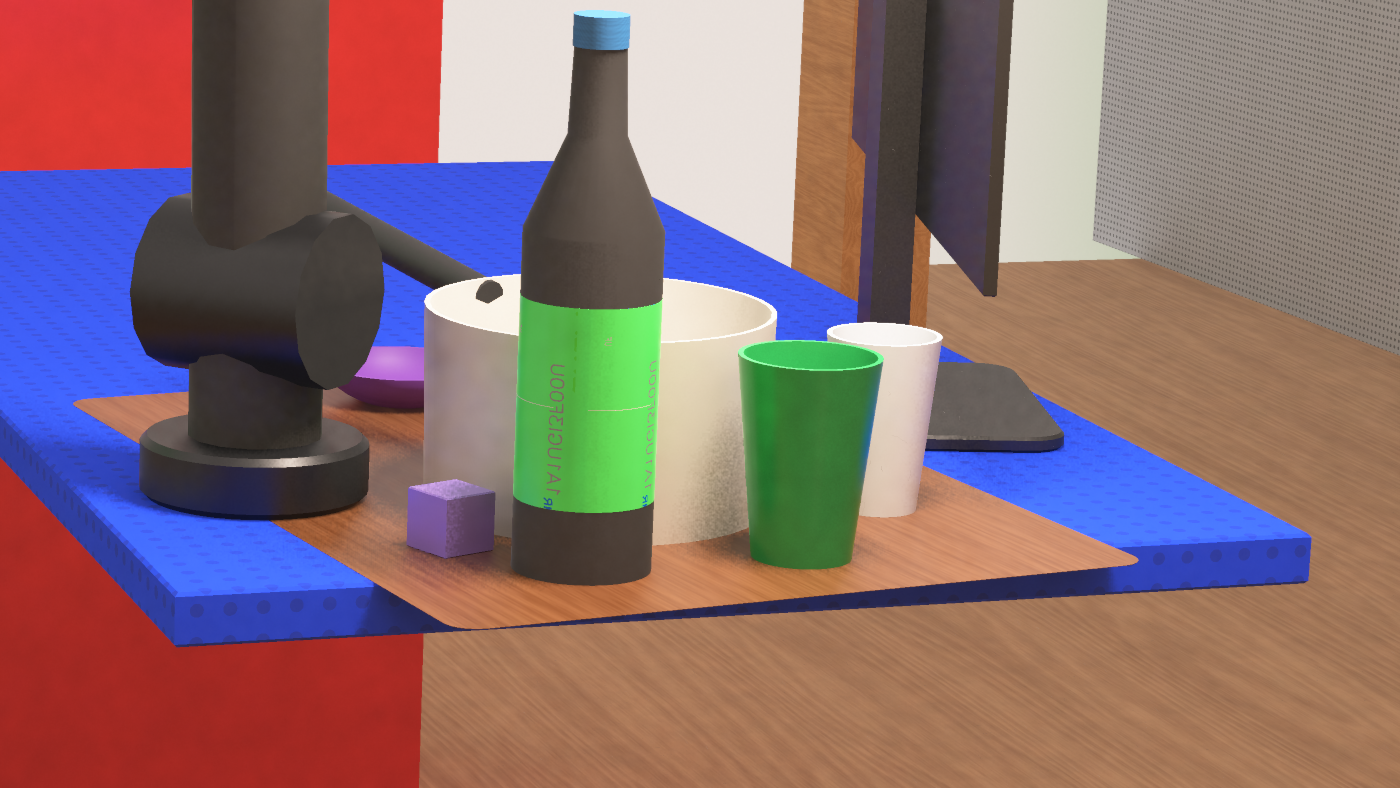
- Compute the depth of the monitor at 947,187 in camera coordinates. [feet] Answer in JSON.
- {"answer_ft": 8.9}
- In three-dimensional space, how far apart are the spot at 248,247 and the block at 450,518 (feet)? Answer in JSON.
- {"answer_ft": 0.6}
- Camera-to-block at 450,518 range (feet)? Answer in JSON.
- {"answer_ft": 8.1}
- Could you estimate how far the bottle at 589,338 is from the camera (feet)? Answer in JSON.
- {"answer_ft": 7.9}
